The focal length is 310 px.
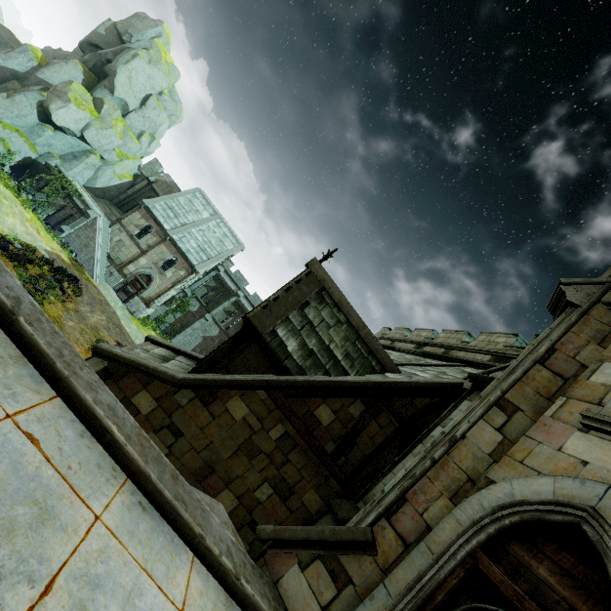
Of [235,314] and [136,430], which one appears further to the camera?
[235,314]

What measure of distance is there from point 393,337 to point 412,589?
1957 centimetres

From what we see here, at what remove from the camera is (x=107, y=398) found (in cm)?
418

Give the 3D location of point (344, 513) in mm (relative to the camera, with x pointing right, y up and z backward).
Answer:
(888, -4827, -7286)

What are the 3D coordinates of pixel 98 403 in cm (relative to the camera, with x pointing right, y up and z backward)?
(-261, -123, -392)

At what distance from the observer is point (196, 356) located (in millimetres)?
11912

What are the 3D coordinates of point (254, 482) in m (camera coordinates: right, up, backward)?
(-1.38, -4.75, -8.41)

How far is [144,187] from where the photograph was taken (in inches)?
1398

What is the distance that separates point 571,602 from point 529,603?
1.20 feet

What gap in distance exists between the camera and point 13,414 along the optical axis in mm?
3018

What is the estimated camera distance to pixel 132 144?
33.2 m

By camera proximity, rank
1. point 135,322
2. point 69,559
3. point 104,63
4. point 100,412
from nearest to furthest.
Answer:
point 69,559 < point 100,412 < point 135,322 < point 104,63

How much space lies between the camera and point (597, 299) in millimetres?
5727

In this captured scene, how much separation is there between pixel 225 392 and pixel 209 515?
4.04 m

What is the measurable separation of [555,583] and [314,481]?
20.6 ft

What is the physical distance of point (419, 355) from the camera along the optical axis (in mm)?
18152

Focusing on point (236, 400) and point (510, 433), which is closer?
point (510, 433)

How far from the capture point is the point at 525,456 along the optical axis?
4.57 meters

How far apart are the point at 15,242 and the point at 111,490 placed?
23.2 m

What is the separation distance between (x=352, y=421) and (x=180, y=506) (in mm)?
5925

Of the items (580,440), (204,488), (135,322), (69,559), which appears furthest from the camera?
(135,322)

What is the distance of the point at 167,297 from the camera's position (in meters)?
33.6

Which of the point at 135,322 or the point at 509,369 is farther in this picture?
the point at 135,322
